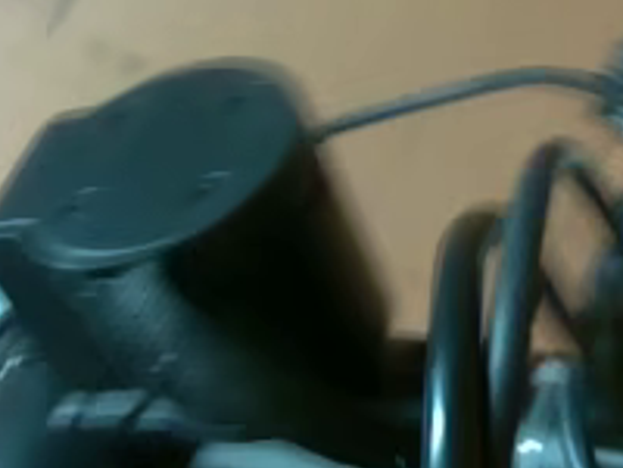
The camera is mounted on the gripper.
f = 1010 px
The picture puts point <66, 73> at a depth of 0.97 meters.
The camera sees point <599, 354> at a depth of 0.20 meters.
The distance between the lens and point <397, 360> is 0.23 meters.
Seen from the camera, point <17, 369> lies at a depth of 0.28 meters.
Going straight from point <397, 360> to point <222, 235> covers 0.06 meters.
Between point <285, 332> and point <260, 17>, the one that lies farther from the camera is point <260, 17>.
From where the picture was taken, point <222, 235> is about 0.18 meters away.
